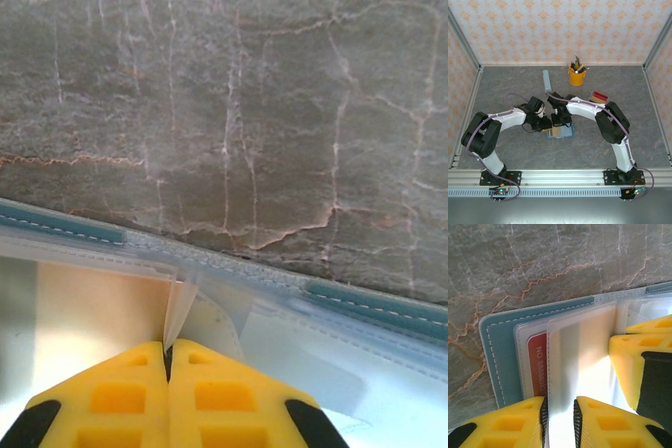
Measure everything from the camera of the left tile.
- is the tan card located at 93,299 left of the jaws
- Yes.
